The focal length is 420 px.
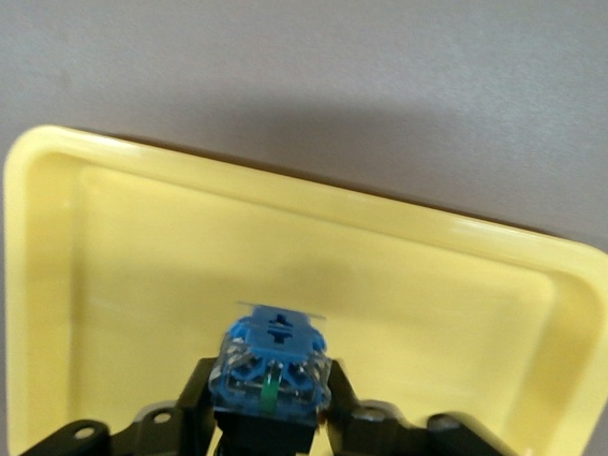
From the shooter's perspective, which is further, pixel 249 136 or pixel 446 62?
pixel 249 136

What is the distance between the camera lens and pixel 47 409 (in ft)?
0.947

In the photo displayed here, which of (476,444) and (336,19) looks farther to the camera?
(336,19)

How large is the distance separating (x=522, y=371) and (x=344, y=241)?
120mm

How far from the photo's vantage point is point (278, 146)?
222 mm

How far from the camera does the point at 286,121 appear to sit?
218mm

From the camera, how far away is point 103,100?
0.237 metres

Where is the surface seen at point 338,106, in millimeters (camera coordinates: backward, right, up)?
(-211, 17, 62)

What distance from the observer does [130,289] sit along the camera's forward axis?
0.872 feet

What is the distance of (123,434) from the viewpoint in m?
0.115

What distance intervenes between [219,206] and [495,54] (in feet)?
0.527

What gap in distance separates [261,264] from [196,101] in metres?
0.098

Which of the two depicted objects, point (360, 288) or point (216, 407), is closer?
point (216, 407)

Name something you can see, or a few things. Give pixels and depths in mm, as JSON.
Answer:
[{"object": "blue-bodied switch", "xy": [272, 371], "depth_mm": 120}]

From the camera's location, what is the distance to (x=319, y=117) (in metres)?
0.214

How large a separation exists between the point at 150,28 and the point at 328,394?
8.10 inches

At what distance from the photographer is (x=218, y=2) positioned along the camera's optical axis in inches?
8.30

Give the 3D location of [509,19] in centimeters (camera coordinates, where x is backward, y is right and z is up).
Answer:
(-18.7, 9.3, 9.4)
